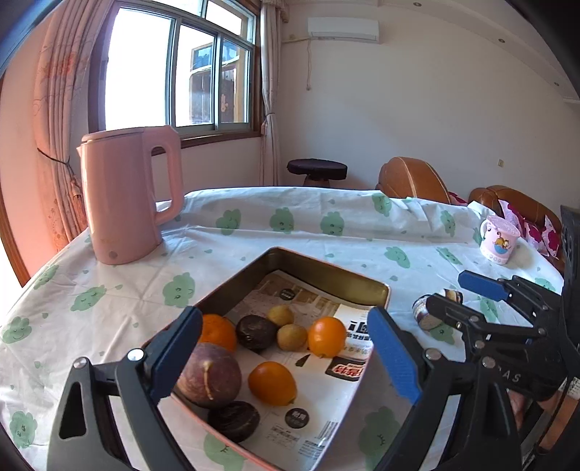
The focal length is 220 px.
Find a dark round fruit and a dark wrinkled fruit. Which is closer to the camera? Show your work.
Dark round fruit: at (256, 330), depth ≈ 18.7 cm
Dark wrinkled fruit: at (233, 420), depth ≈ 11.1 cm
Compare the depths: 11.1 < 18.7
Closer: dark wrinkled fruit
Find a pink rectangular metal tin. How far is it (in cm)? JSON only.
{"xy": [326, 275], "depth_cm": 25.4}
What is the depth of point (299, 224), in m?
0.40
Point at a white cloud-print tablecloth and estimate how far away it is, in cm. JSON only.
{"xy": [253, 236], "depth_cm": 37.6}
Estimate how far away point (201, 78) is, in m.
1.27
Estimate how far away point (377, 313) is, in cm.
9.9
